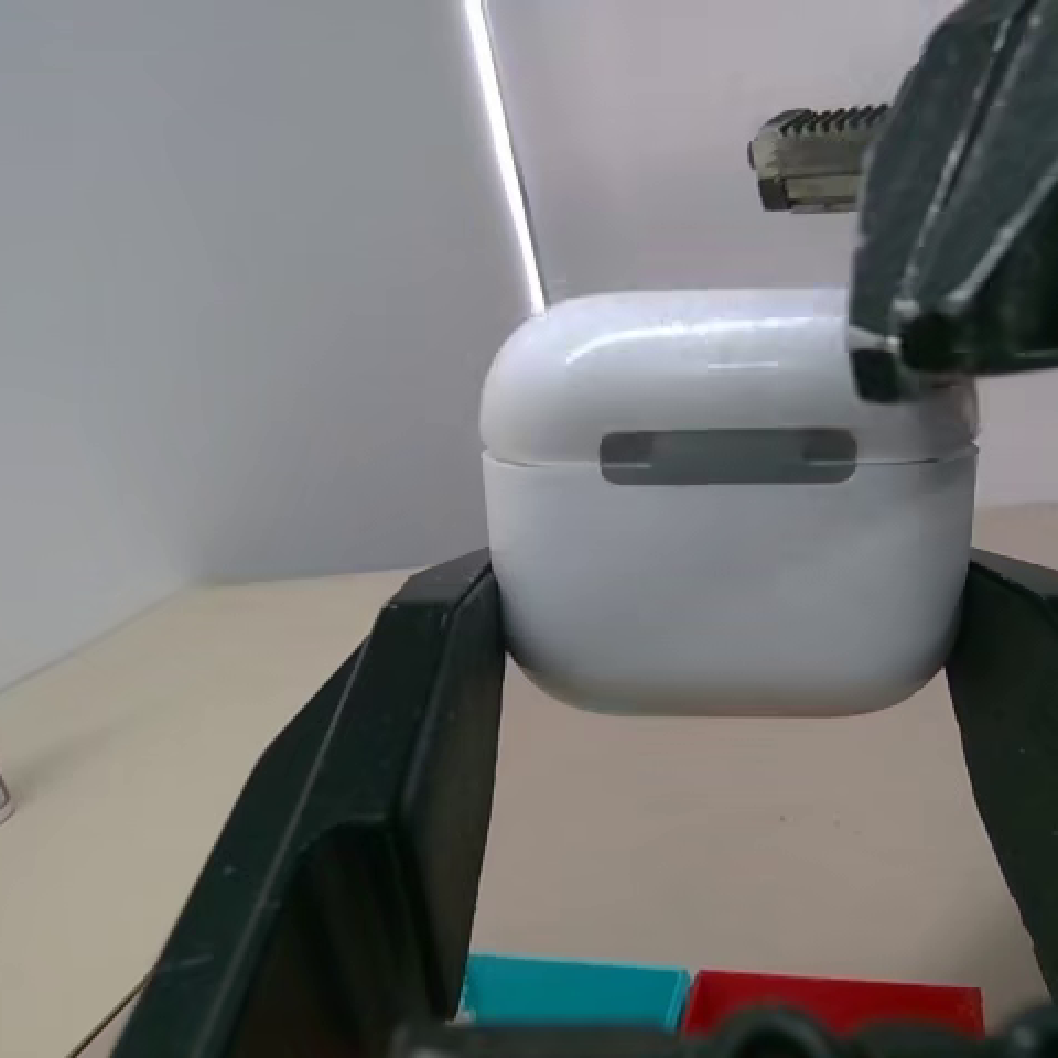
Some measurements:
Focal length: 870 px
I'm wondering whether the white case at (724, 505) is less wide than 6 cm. Yes.
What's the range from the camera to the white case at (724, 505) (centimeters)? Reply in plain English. Relative to the camera, the white case at (724, 505) sits at a depth of 8 cm.
